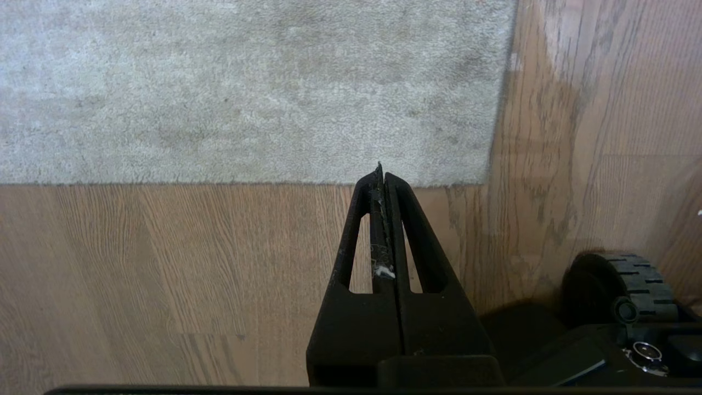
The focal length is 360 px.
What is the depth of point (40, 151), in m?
0.48
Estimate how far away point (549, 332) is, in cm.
49.3
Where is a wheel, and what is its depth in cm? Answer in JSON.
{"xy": [605, 276], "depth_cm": 46.3}
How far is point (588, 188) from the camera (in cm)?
48.8
